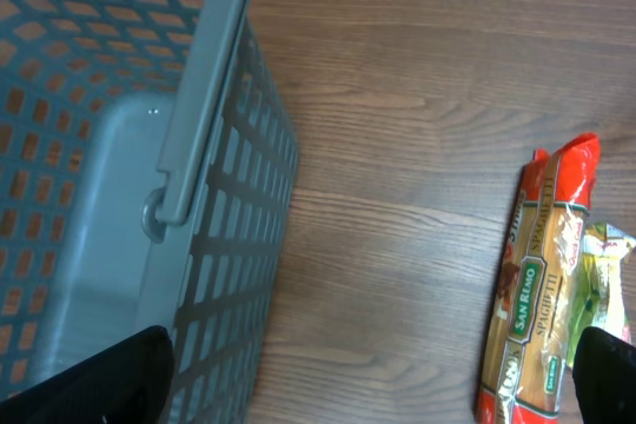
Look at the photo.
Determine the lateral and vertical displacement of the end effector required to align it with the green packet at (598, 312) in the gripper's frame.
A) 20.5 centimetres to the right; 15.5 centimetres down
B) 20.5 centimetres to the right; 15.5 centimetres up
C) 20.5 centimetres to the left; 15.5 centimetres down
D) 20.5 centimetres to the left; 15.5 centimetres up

A)

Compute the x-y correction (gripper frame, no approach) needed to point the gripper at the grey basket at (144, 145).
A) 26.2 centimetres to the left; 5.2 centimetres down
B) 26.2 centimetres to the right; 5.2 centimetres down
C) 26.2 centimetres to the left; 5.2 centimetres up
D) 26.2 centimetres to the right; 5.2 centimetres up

A)

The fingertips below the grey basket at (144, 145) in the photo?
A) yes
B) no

A)

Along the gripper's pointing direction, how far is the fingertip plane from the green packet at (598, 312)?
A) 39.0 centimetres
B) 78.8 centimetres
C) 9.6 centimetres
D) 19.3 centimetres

D)

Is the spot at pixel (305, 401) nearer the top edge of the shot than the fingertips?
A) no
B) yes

A)

